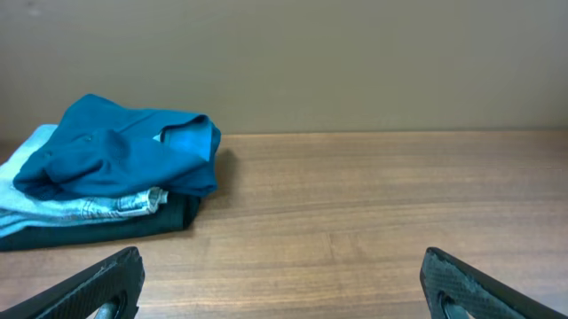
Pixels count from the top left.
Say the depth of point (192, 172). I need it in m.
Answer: 0.393
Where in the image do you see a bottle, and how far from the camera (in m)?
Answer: No bottle in this image
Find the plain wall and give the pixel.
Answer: (356, 61)
